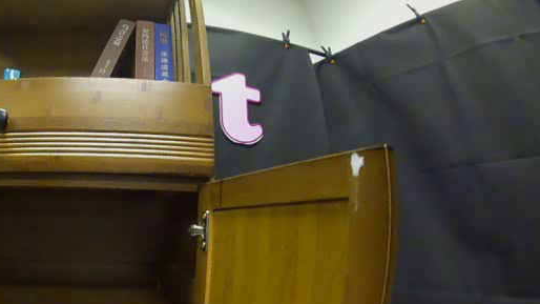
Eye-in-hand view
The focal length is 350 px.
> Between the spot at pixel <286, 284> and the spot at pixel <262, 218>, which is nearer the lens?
Of the spot at pixel <262, 218> and the spot at pixel <286, 284>, the one in front from the camera's view is the spot at pixel <286, 284>.
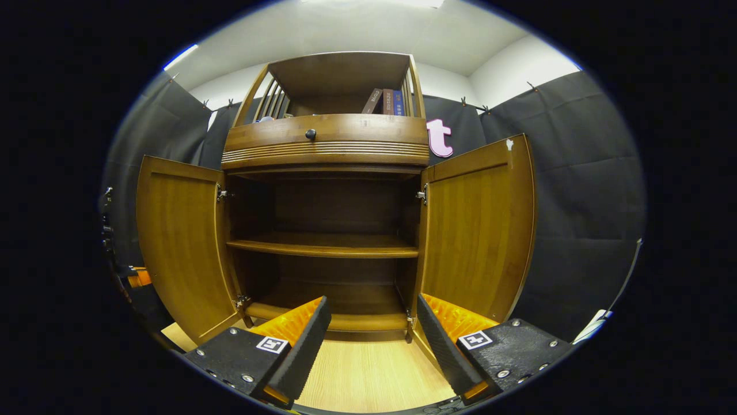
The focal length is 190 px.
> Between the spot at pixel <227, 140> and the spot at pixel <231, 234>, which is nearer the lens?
Of the spot at pixel <231, 234> and the spot at pixel <227, 140>, the one in front from the camera's view is the spot at pixel <227, 140>.
